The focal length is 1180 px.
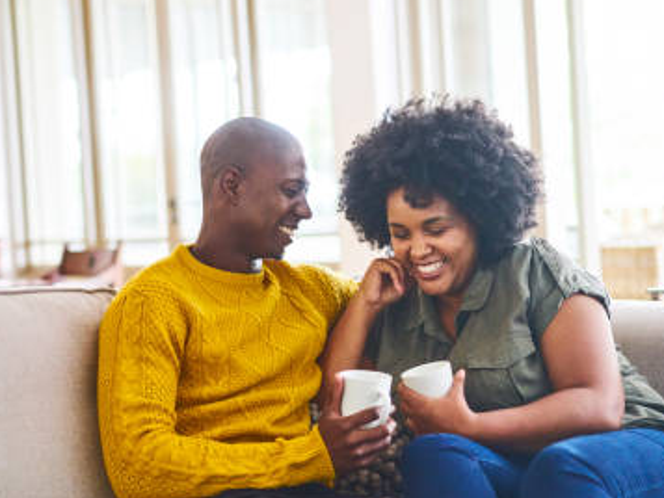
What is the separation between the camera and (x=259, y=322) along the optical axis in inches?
76.6

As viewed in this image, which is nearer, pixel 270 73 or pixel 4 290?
pixel 4 290

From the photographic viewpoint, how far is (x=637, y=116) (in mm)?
11766

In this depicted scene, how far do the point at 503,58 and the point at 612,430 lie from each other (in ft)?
9.31

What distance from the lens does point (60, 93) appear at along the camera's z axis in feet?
21.0

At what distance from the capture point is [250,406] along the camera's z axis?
190 cm

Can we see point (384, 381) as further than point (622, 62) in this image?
No

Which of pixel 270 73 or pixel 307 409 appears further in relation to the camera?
pixel 270 73

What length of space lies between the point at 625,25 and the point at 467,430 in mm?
10155

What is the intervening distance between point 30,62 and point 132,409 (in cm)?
516

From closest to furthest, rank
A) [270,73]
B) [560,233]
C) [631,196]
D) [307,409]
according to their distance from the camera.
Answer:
[307,409] → [560,233] → [270,73] → [631,196]

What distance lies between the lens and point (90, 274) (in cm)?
520

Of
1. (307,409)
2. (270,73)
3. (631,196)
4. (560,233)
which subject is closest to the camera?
(307,409)

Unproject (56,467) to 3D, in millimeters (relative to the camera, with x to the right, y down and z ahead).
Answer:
(-439, 348, 1866)

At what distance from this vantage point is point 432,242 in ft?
6.54

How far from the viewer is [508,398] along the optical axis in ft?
6.17

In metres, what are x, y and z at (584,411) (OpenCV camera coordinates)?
(0.38, 0.24, 1.80)

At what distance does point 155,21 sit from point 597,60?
6874 mm

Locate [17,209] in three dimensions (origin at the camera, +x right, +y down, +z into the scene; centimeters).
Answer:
(-181, -23, 671)

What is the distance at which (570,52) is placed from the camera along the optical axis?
171 inches

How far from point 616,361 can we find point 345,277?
561 millimetres

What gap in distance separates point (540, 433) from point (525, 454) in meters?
0.08

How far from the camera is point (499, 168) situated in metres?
2.05
